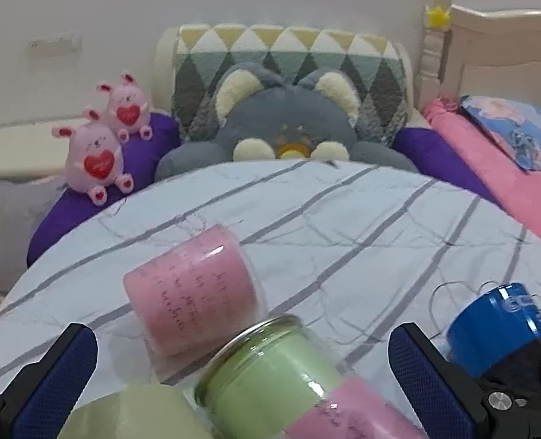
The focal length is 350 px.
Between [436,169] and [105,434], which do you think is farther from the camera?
[436,169]

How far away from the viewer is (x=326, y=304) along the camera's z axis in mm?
241

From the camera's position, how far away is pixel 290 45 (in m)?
0.899

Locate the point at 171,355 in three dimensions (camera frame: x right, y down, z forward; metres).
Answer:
(-0.056, 0.078, 0.185)

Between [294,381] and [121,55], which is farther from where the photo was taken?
[121,55]

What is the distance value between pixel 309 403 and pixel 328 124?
30.10 inches

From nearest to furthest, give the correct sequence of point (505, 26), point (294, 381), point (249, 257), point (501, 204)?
point (294, 381)
point (249, 257)
point (501, 204)
point (505, 26)

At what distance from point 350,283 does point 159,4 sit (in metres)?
1.069

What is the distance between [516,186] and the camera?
28.08 inches

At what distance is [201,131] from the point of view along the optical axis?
34.60 inches

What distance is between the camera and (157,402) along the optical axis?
114 millimetres

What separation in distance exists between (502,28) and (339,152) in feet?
2.717

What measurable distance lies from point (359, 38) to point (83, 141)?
82.3 centimetres

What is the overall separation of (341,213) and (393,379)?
0.170m

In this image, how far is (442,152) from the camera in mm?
795

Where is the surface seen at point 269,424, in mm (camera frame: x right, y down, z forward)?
(1, 78, 119)

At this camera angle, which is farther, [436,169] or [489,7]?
[489,7]

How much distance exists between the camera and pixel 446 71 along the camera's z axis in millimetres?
1023

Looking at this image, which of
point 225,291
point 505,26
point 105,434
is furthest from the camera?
point 505,26

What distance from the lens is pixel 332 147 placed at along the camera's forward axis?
0.809 m

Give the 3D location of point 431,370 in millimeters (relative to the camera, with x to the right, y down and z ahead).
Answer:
(44, 40, 83)

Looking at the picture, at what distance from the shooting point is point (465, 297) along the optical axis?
0.811ft

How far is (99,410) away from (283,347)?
3.09 inches
